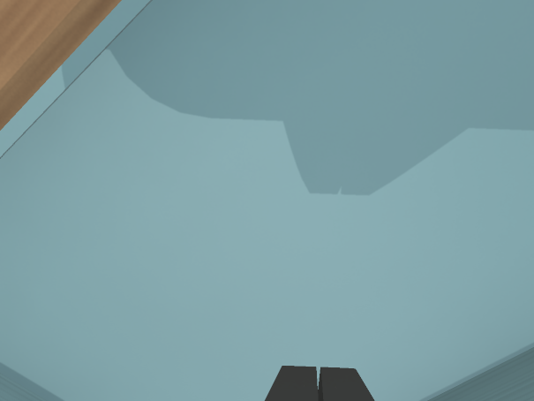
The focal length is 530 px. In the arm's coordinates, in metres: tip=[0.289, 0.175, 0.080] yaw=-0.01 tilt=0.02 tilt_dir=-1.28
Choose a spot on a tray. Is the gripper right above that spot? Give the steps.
Tray: at (293, 193)
Spot straight below the gripper: (308, 242)
Gap right in the picture ≈ -0.005 m
Gap up in the picture ≈ 0.016 m
Picture right, in the arm's axes = (cos(yaw), sin(yaw)) = (cos(-0.01), sin(-0.01)) = (1.000, -0.010)
Picture up, in the arm's axes = (-sin(yaw), cos(yaw)) = (0.010, 1.000)
Move = gap right × picture right + gap up × picture up = -0.005 × (1.000, -0.010) + 0.016 × (0.010, 1.000) = (-0.005, 0.016) m
Goal = tip + move = (0.289, 0.175) + (-0.005, 0.016) = (0.284, 0.191) m
Length of the move = √((-0.005)² + 0.016²) = 0.017 m
Lined up (within 0.02 m)? 0.017 < 0.02, so yes
